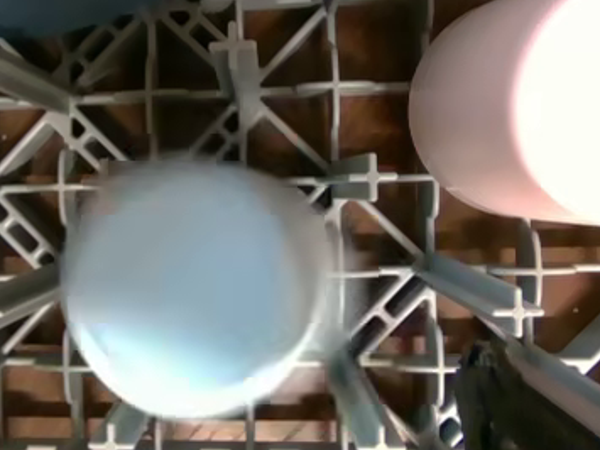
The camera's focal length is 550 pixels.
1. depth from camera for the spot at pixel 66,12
Its depth is about 6.4 in.
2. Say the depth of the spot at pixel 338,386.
Roughly 8.2 in from the viewpoint.
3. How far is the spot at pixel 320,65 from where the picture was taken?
The depth is 9.1 in.
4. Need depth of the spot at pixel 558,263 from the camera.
I'd say 9.7 in.
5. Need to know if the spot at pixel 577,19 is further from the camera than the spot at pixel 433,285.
No
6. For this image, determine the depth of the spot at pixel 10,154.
Its depth is about 8.5 in.
